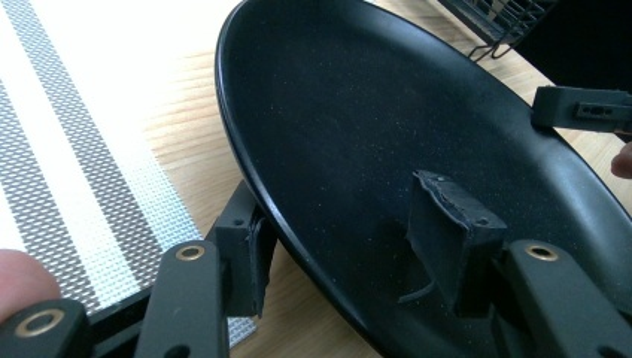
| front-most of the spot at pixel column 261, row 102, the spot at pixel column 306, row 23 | The spot at pixel column 261, row 102. |
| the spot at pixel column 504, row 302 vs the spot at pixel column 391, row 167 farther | The spot at pixel column 391, row 167. |
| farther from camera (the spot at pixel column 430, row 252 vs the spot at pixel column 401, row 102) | The spot at pixel column 401, row 102. |
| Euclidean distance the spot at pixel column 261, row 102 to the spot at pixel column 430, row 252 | 3.0 in. |
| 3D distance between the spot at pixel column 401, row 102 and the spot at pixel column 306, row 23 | 2.9 in. |
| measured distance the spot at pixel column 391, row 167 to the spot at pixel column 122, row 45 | 6.1 in. |
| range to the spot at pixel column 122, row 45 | 6.6 in. |
